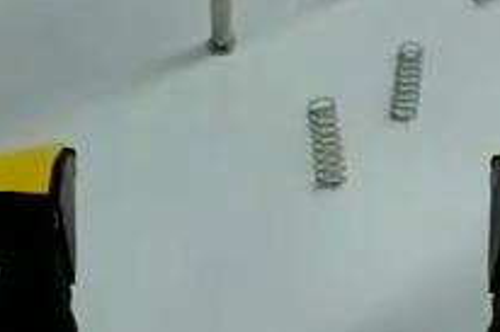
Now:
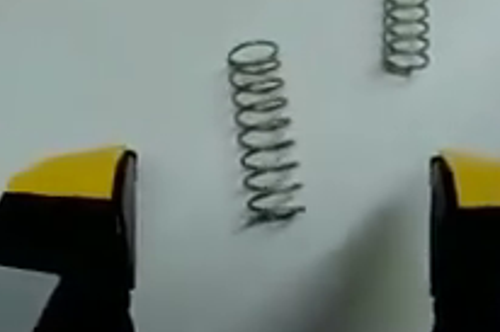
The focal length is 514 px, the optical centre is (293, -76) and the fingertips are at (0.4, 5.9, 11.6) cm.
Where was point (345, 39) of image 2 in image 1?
[371, 101]
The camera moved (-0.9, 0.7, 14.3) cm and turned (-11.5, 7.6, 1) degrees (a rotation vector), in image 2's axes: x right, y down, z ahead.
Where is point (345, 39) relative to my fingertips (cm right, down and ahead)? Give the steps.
Same point in image 1: (371, 101)
Lens distortion: too large to triangulate
Depth by eye ≈ 16.5 cm
Right of the camera = (x - centre x) · depth / focal length = (345 - 293) · 16.5 / 514 = 1.7 cm
Down from the camera = (y - centre y) · depth / focal length = (39 - (-76)) · 16.5 / 514 = 3.7 cm
From the fingertips = (right, down, depth) - fingertips = (1.7, 3.7, 16.5) - (0.4, 5.9, 11.6) = (1.3, -2.2, 4.9) cm
Would closing now pinch that exact spot? no
